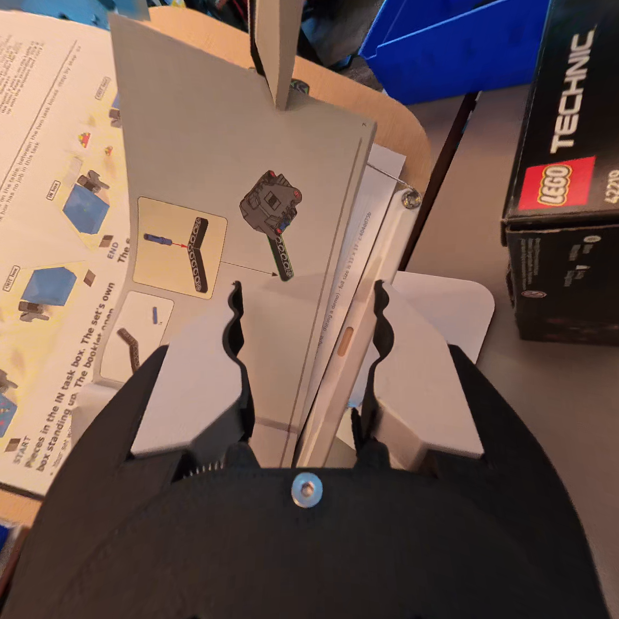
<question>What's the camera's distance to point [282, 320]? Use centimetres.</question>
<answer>Depth: 15.8 cm.</answer>
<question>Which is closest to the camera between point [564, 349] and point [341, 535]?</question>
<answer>It looks like point [341, 535] is nearer.</answer>
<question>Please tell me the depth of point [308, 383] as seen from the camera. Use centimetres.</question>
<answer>It's about 15.4 cm away.</answer>
